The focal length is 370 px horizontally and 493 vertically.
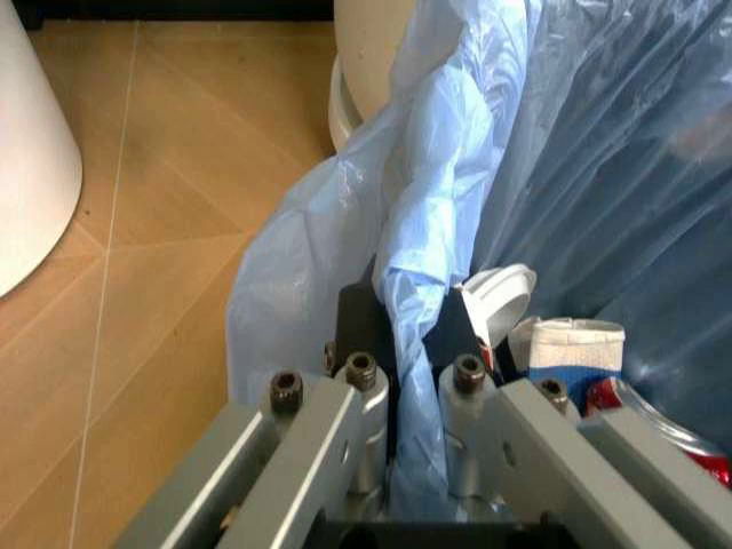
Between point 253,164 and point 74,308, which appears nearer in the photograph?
point 74,308

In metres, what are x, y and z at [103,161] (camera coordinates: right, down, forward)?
(-0.413, -0.136, 0.586)

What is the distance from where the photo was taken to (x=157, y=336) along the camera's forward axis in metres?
0.481

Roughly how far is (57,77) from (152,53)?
0.156 metres

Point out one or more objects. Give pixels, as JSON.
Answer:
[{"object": "bag", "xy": [442, 217]}, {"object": "red can", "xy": [670, 431]}]

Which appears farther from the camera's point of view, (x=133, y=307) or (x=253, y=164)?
(x=253, y=164)

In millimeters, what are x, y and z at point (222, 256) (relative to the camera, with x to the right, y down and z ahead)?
(-208, -22, 546)

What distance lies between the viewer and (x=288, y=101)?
2.327ft

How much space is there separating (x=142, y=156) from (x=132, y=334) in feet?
0.810

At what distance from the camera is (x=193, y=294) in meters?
0.513

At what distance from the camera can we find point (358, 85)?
0.484 meters

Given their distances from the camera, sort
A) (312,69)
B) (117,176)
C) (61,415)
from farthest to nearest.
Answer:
1. (312,69)
2. (117,176)
3. (61,415)

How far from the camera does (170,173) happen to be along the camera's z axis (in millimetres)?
597

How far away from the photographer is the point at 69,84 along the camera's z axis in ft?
2.116

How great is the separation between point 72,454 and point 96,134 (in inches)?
15.56

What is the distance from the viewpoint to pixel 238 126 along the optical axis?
66.3 centimetres

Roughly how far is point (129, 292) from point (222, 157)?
0.732 ft

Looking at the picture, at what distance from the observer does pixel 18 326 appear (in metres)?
0.459
